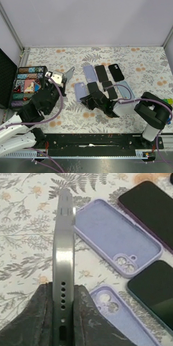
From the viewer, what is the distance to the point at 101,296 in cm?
47.1

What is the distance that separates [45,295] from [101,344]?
0.05 m

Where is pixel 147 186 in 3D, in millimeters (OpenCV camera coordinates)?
(101, -122, 570)

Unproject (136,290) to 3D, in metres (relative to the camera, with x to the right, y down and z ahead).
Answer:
(0.067, 0.042, 0.462)

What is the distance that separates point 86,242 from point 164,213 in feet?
0.43

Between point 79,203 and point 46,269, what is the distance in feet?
0.46

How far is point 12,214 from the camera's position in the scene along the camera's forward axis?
1.895 ft

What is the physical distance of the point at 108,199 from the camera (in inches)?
22.61

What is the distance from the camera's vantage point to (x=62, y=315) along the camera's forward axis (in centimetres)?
11.6

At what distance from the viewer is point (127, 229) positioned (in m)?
0.53

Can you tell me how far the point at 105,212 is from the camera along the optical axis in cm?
55.3

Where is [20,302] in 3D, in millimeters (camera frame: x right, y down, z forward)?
(-94, 61, 479)

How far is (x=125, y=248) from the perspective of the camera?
1.672 ft

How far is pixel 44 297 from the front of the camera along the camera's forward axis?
0.12m

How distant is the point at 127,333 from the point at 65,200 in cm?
31.1

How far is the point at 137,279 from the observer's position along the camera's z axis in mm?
472

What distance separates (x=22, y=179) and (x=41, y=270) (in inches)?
8.33

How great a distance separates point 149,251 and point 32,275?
177 millimetres
